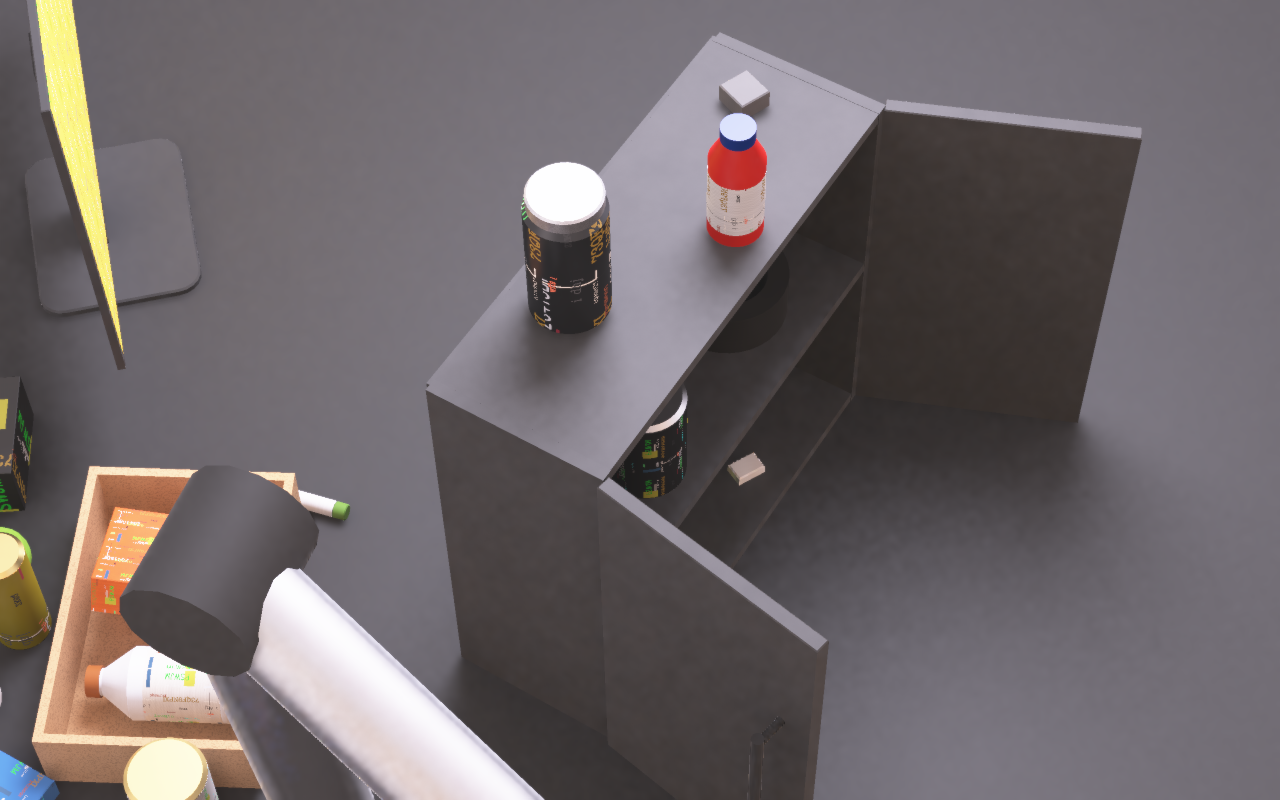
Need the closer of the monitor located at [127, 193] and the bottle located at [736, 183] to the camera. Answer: The bottle.
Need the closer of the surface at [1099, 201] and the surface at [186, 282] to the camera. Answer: The surface at [1099, 201].
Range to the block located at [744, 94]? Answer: About 2.21 m.
